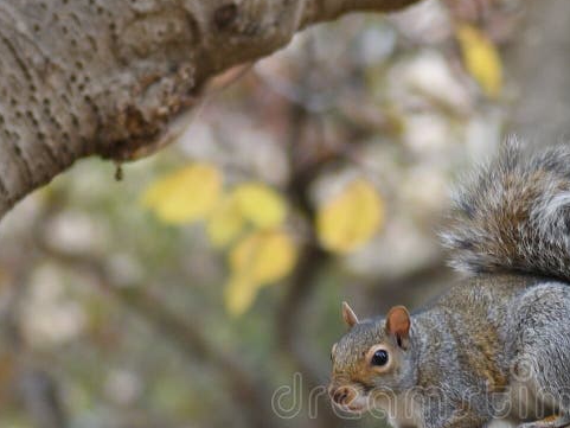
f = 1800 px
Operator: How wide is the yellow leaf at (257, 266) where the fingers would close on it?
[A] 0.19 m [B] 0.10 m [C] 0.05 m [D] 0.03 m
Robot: [C]
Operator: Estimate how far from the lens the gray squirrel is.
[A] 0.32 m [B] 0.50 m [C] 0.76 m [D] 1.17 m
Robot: [D]
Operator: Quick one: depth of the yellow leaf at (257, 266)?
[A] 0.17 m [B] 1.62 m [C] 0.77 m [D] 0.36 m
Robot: [B]
